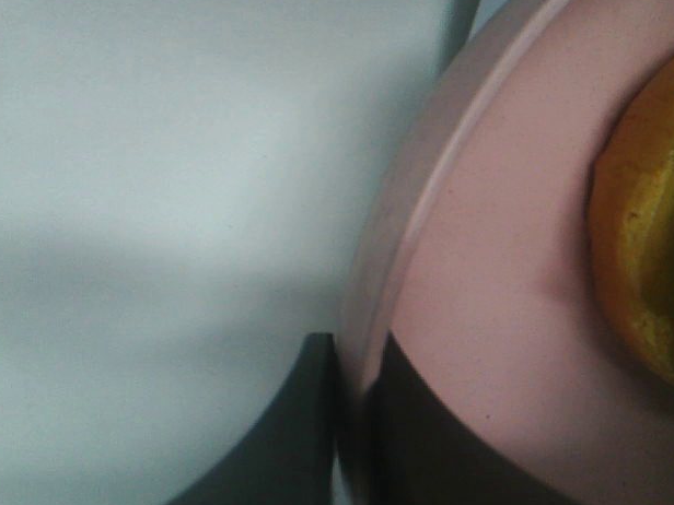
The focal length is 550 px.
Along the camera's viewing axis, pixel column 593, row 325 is 148 millimeters out.
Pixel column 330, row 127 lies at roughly 188 millimeters from the camera.
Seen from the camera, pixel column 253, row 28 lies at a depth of 168 millimeters.
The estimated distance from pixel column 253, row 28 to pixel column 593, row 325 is 131 millimeters.
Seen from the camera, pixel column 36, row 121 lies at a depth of 143 millimeters.
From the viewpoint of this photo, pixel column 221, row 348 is 177 millimeters away.
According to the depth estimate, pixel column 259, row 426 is 80 millimeters from the camera.
